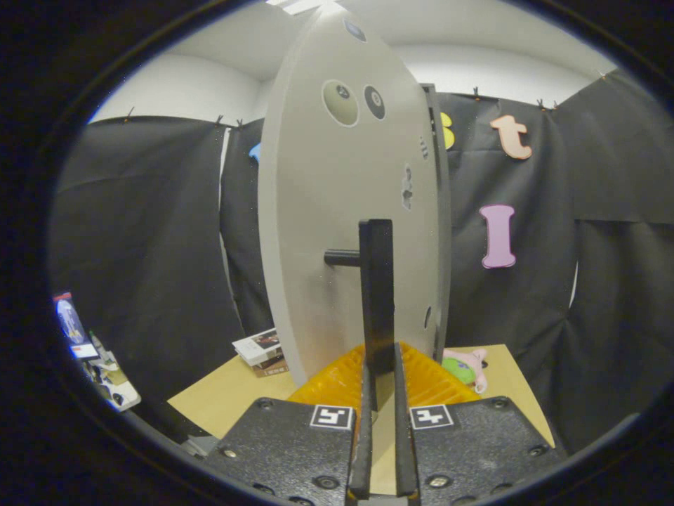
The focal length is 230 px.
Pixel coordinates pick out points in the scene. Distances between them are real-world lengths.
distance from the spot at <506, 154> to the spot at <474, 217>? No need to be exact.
15 in
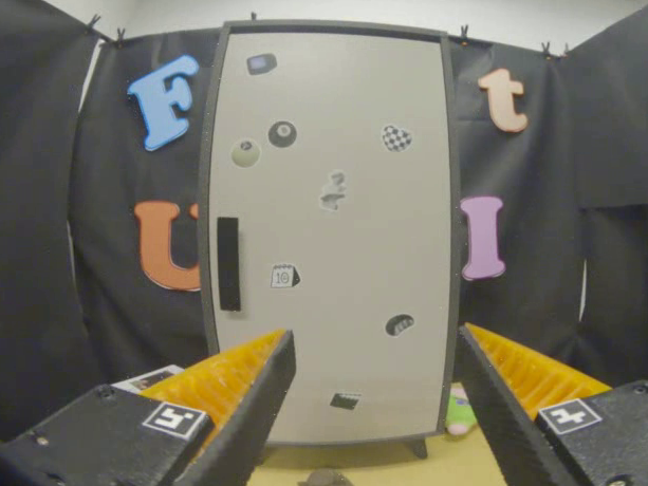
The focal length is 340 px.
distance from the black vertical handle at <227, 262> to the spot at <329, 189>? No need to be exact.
6 in
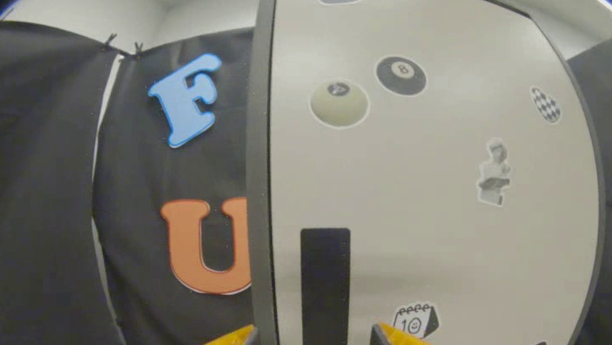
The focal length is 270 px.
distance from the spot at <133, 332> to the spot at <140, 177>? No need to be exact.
22 in
